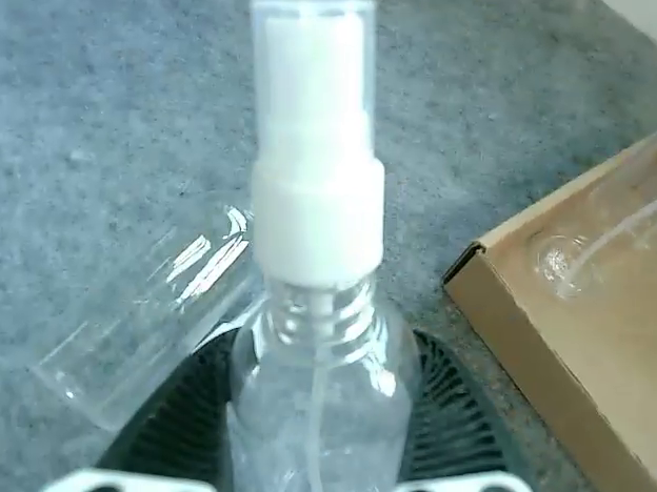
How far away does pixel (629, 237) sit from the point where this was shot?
Estimated at 25.7 cm.

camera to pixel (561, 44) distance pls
Roughly 32.9 cm.

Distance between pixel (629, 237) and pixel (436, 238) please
Just about 11.2 cm.

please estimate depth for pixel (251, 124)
Roughly 25.1 cm from the viewpoint.

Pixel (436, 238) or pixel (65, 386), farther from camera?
That would be pixel (436, 238).

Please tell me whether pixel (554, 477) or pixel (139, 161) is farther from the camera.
Pixel (139, 161) sits farther back.

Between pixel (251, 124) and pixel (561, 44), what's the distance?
approx 23.1 cm

